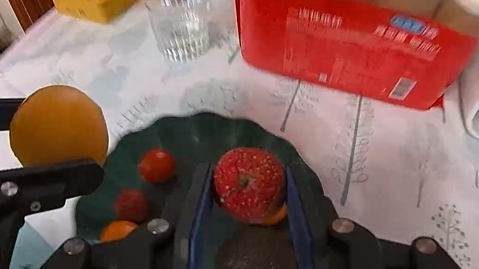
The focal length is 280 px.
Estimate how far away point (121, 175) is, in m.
0.262
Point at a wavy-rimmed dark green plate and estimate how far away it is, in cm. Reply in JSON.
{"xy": [200, 137], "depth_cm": 29.3}
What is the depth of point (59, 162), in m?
0.097
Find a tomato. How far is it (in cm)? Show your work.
Location: (156, 167)
Opposite edges: (150, 150), (163, 182)
Size in pixels = √((163 - 150)² + (182 - 150)²) = 35 px
True size ≈ 3.3 cm
Distance from the camera = focal length · true size / size in pixels = 280 · 3.3 / 35 = 26.4 cm
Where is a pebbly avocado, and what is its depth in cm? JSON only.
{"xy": [256, 265], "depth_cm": 17.6}
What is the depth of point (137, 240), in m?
0.070
